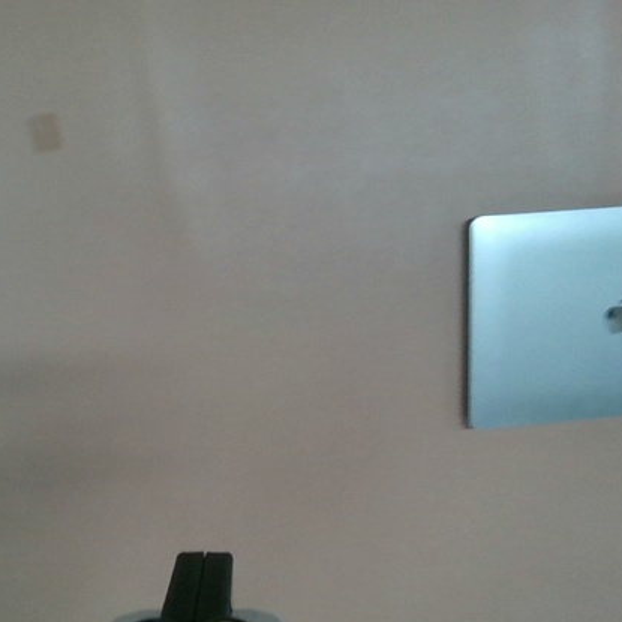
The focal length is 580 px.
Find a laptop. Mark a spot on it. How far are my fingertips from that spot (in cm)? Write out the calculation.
Where the fingertips would meet: pixel (204, 585), depth ≈ 16.4 cm
Laptop: pixel (591, 322), depth ≈ 57.3 cm
Forward = object depth - fingertip depth = 57.3 - 16.4 = 40.9 cm
Right of the fingertips ≈ 35.8 cm
Down from the fingertips ≈ -10.5 cm
Total distance = √(forward² + right² + down²) = √(40.9² + 35.8² + (-10.5)²) = 55.4 cm
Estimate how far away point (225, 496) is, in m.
0.586
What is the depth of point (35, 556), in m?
0.583
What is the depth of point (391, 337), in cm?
56.5
